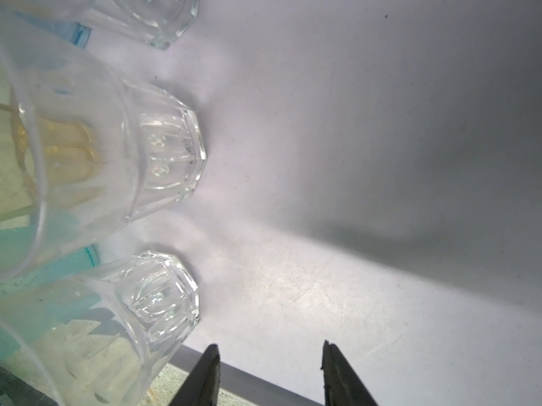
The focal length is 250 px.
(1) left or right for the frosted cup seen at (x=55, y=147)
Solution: left
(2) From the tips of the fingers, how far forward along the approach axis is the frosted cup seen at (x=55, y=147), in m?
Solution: 0.008
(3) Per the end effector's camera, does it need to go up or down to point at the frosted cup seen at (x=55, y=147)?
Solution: up
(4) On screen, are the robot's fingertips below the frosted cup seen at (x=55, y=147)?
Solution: yes
